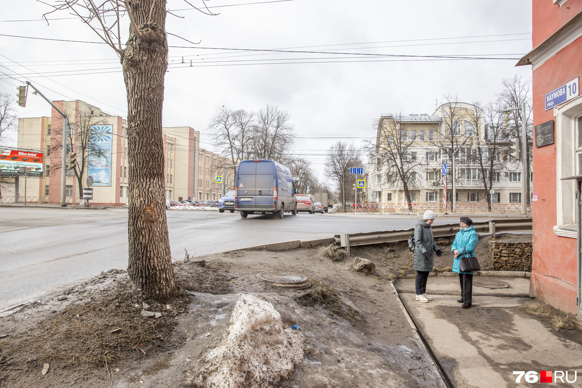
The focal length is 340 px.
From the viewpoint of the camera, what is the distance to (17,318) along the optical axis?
3.04 m

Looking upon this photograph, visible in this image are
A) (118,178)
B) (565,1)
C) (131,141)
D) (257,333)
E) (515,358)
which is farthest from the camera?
(118,178)

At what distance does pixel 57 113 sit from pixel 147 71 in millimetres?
54019

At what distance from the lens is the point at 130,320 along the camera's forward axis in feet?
9.89

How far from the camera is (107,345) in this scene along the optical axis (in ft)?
8.61

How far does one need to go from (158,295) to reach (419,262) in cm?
502

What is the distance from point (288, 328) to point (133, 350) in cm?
134

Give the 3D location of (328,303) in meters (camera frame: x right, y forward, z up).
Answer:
(0.52, 4.72, -1.52)

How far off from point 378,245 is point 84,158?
145 feet

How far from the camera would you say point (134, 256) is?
356 centimetres

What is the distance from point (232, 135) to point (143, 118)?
41.4m

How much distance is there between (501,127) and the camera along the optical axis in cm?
3484

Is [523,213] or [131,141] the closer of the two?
[131,141]

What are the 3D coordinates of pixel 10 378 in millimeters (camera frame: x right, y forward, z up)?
(-1817, 2205, -1192)

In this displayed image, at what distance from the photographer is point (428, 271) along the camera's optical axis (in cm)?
675

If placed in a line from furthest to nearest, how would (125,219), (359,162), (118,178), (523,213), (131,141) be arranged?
1. (359,162)
2. (118,178)
3. (523,213)
4. (125,219)
5. (131,141)

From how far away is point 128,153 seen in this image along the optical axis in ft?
10.8

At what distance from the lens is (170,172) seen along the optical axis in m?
63.6

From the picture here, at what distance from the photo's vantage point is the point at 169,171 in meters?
63.0

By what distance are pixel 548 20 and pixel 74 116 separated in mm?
54822

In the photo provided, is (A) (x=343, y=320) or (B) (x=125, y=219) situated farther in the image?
(B) (x=125, y=219)

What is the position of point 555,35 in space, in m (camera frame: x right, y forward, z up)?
(4.53, 5.84, 2.72)

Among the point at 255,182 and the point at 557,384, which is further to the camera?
the point at 255,182
